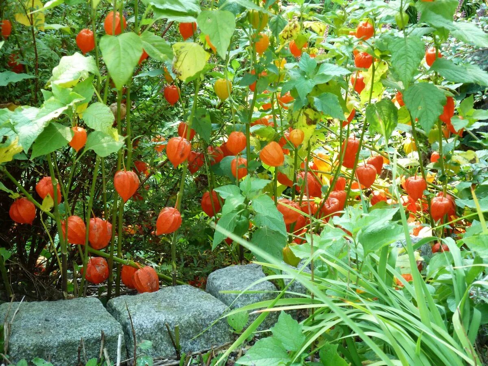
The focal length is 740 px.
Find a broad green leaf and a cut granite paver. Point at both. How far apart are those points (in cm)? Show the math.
Broad green leaf: pixel (121, 55), depth: about 102.4 cm
Cut granite paver: pixel (173, 314), depth: about 120.4 cm
Offset across the image: about 39.2 cm
Depth offset = 120.4 - 102.4 = 18.0 cm
Distance = sqrt(offset across the image^2 + depth offset^2) = sqrt(39.2^2 + 18.0^2) = 43.1 cm
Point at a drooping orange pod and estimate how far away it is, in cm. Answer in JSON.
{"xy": [126, 183], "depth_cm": 120.9}
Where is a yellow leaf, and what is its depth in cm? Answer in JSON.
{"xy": [188, 59], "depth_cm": 117.4}
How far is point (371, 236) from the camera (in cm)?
106.3
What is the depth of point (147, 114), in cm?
146.4
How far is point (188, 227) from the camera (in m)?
1.48
